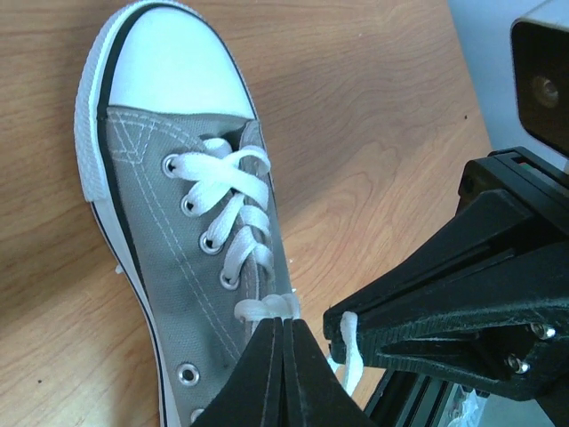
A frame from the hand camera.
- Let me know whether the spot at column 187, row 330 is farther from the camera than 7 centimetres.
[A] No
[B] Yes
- B
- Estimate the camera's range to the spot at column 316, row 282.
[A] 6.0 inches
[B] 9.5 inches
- B
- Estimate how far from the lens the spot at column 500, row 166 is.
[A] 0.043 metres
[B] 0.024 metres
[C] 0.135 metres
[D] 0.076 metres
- C
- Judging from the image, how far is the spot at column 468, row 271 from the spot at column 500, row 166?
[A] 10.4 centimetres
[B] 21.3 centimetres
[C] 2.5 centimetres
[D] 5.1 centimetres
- D
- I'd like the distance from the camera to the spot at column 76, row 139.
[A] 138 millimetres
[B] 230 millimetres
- A
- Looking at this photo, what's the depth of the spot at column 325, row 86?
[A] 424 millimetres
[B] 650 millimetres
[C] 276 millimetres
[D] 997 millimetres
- C
